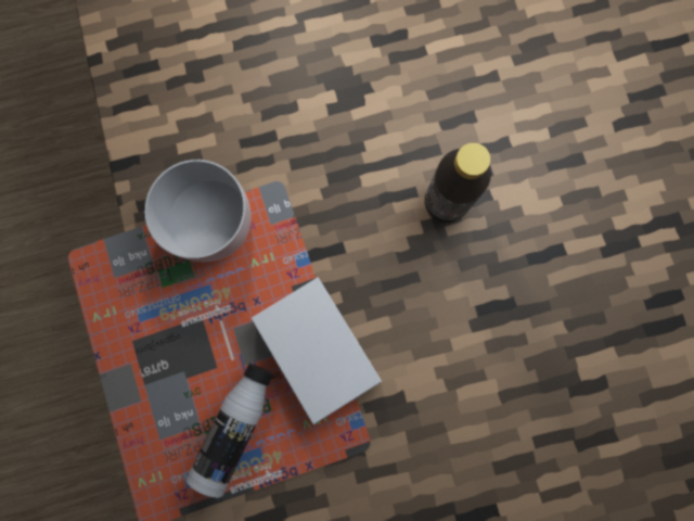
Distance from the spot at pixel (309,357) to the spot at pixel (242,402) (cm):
8.4
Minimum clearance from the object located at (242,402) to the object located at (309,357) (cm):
1.1
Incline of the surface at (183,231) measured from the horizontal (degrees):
0
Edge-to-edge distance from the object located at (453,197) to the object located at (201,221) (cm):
20.0
